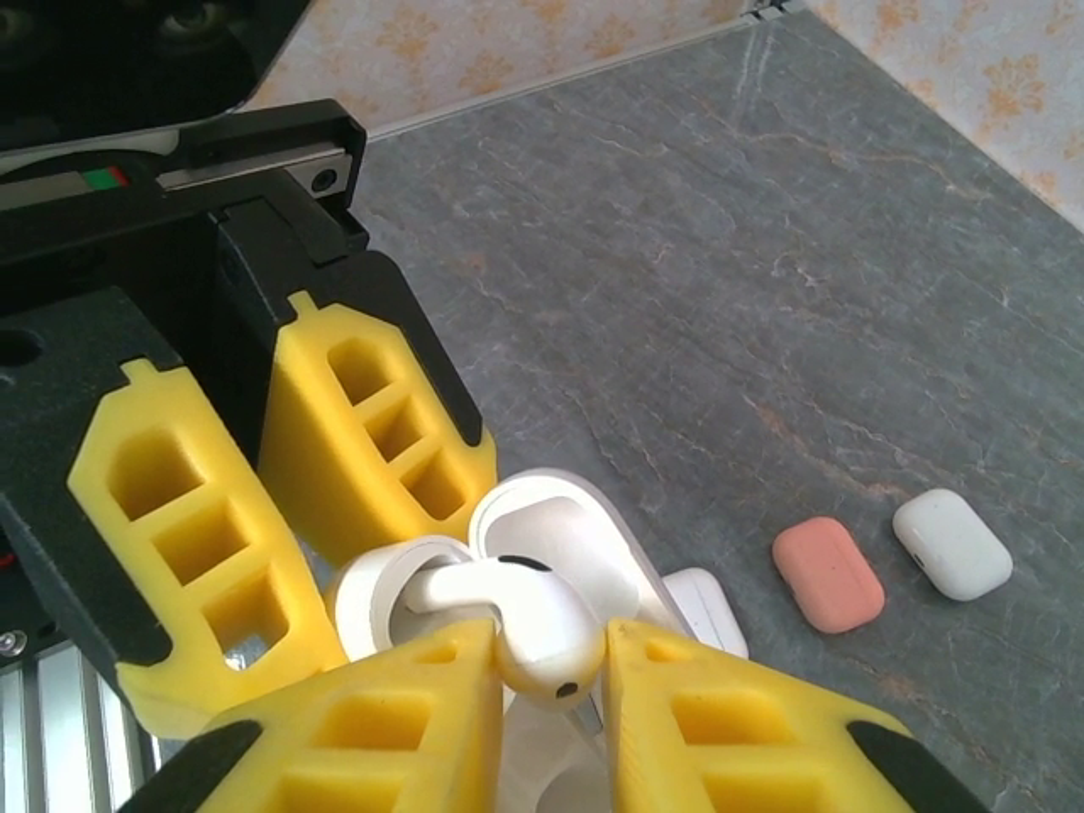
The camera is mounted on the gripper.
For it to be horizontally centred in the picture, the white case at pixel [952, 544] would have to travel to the left.
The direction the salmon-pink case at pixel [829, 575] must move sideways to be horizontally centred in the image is left.
